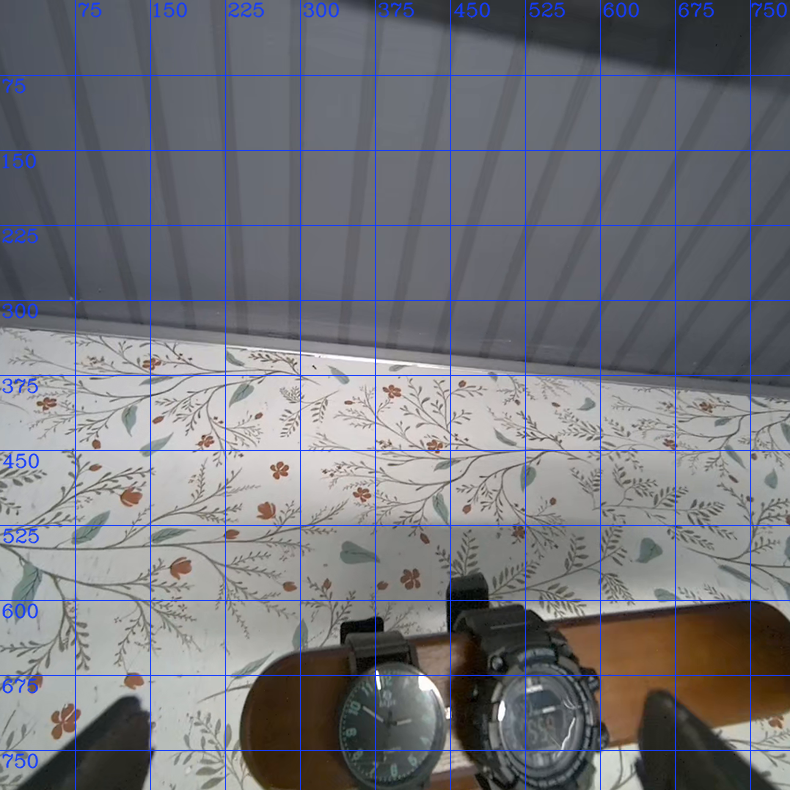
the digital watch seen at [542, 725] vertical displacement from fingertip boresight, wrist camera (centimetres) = down by 7.3
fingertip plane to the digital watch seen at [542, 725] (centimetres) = 5.0
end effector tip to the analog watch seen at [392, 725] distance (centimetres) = 8.6
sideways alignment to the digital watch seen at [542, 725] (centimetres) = right by 5.5
